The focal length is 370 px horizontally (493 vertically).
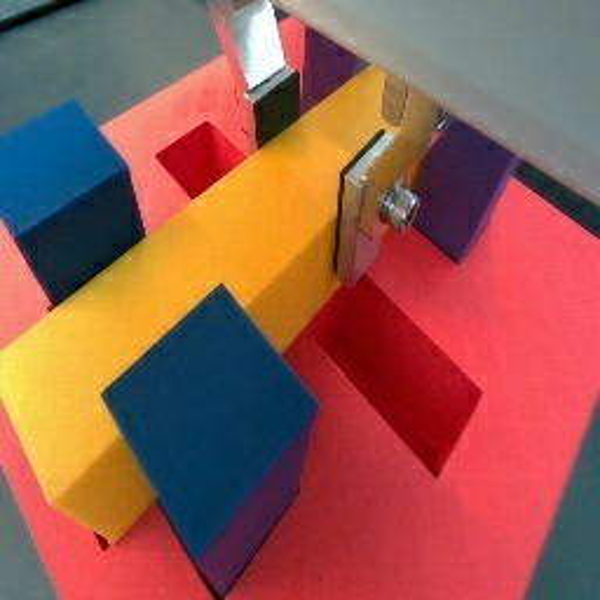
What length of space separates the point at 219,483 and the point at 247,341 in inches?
0.84

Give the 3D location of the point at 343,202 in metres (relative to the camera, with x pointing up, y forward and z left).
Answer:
(0.022, 0.113, -0.015)

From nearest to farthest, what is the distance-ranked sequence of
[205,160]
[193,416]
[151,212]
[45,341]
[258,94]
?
[193,416] → [45,341] → [258,94] → [151,212] → [205,160]

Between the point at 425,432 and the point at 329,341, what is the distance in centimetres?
5.7

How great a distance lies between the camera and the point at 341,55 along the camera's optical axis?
0.16 m

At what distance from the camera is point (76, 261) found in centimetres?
10.0

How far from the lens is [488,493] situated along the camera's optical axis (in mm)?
120

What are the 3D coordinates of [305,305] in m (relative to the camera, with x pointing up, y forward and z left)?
(-0.002, 0.133, -0.005)

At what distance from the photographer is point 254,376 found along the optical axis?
0.236ft

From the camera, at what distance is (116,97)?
0.28m

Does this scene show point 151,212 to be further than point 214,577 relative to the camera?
Yes

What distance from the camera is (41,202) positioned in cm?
8.9

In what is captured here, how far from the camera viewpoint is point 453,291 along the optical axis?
0.512 feet

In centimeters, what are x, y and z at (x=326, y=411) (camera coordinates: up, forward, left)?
(-2.9, 12.9, -1.2)

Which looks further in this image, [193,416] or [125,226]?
[125,226]

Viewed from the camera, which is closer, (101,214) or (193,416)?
(193,416)

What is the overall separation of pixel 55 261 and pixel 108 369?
0.087 ft

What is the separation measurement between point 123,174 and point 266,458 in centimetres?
6.9

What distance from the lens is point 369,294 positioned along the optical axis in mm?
161

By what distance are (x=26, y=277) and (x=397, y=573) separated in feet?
0.52

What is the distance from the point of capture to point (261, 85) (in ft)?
0.43

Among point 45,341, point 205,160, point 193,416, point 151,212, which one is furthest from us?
point 205,160

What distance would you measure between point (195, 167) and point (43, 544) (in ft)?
0.49
